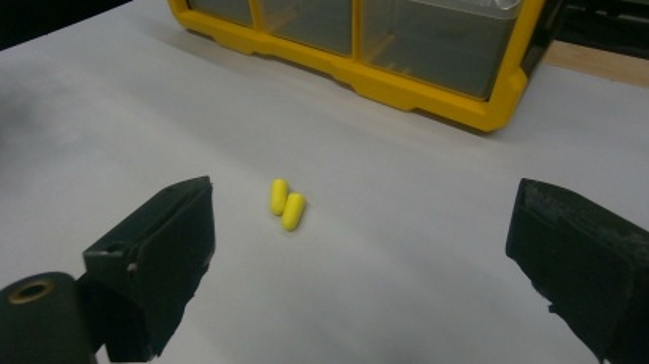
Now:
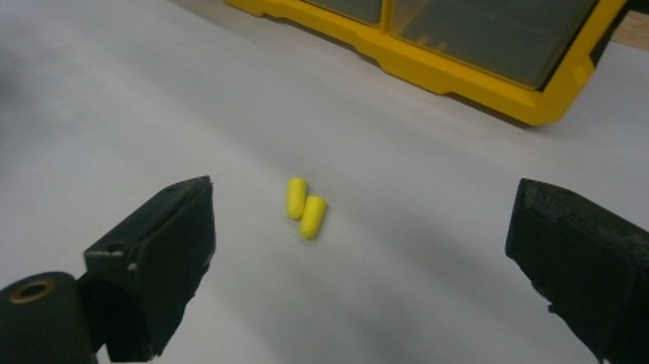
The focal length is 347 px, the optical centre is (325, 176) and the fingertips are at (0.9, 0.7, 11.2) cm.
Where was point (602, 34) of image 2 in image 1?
[525, 48]
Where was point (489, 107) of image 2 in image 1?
[448, 118]
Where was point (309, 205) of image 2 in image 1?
[290, 202]
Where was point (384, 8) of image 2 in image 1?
[354, 40]
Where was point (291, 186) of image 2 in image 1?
[274, 186]
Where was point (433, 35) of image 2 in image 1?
[399, 62]
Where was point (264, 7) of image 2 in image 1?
[254, 46]
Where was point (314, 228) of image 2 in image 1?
[294, 221]
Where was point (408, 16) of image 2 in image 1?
[376, 48]
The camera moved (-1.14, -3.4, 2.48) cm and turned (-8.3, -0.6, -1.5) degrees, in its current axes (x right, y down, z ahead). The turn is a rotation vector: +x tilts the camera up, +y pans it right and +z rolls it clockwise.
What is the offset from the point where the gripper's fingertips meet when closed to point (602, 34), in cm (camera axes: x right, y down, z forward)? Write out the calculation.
Match in image 1: (525, 48)
Lens distortion: small
Without the rotation = (525, 48) rotated by (8.3, 0.6, 1.5) degrees = (548, -8)
Disparity in x = 548 - 602 = -54 px
Pixels from centre = 548 - 325 = 223 px
Depth = (focal length · move right - pixels from centre · move ahead) / disparity = (347 · (-1.14) - 223 · 2.48) / (-54) = (-395.58 - 553.04) / (-54) = -948.62 / (-54) = 17.6 cm
Right of the camera ≈ 14.2 cm
Down from the camera ≈ -7.3 cm
From the fingertips = (right, down, depth) - fingertips = (14.2, -7.3, 17.6) - (0.9, 0.7, 11.2) = (13.3, -8.0, 6.4) cm
Between the fingers? no
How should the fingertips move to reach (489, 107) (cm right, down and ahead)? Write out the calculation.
Match in image 1: (448, 118)
Lens distortion: small
Without the rotation = (448, 118) rotated by (8.3, 0.6, 1.5) degrees = (459, 68)
Disparity in y = 68 - 107 = -39 px
Pixels from centre = 68 - 176 = -108 px
Depth = (focal length · move down - pixels from centre · move ahead) / disparity = (347 · (-3.4) - (-108) · 2.48) / (-39) = (-1179.8 - (-267.84)) / (-39) = -911.96 / (-39) = 23.4 cm
Right of the camera = (x - centre x) · depth / focal length = (489 - 325) · 23.4 / 347 = 11.1 cm
Down from the camera = (y - centre y) · depth / focal length = (107 - 176) · 23.4 / 347 = -4.7 cm
From the fingertips = (right, down, depth) - fingertips = (11.1, -4.7, 23.4) - (0.9, 0.7, 11.2) = (10.2, -5.4, 12.2) cm
Between the fingers? no
